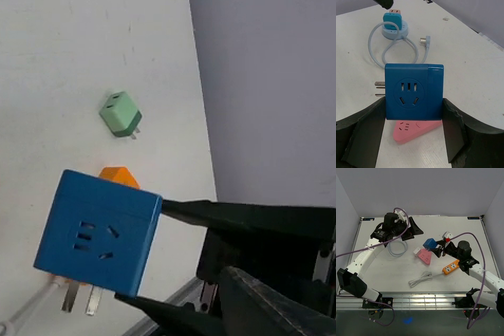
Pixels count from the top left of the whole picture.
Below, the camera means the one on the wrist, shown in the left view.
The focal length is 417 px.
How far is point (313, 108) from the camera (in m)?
0.65
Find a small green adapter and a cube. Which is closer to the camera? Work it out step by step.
Small green adapter: pixel (120, 114), depth ~ 52.8 cm
Cube: pixel (98, 233), depth ~ 22.7 cm
Comparison: 22.7 < 52.8
Closer: cube
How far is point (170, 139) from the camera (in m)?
0.65
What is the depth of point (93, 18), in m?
0.52
